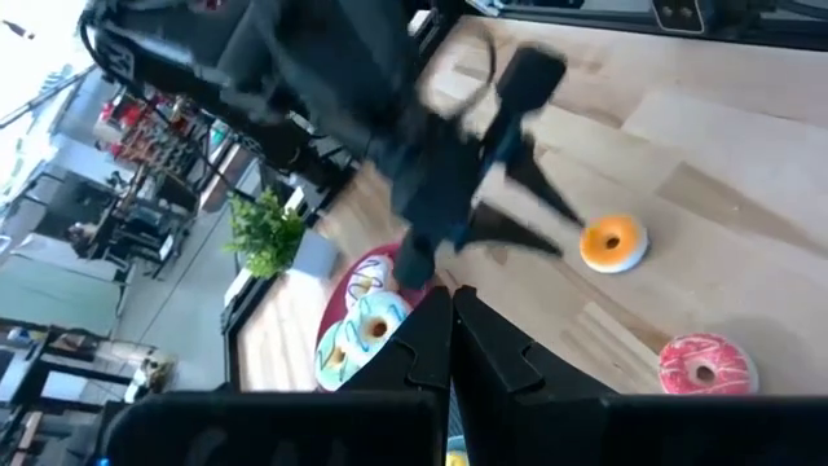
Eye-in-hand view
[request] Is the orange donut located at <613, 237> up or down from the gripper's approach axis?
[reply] Down.
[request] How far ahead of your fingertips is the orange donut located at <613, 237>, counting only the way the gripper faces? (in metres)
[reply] About 0.209 m.
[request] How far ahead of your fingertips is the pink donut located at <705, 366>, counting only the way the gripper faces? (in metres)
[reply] About 0.108 m.
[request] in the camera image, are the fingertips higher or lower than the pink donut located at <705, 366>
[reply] Higher.
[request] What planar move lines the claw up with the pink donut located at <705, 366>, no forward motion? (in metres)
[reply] 0.160 m to the right and 0.101 m down.
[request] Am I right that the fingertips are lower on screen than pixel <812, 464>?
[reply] No.
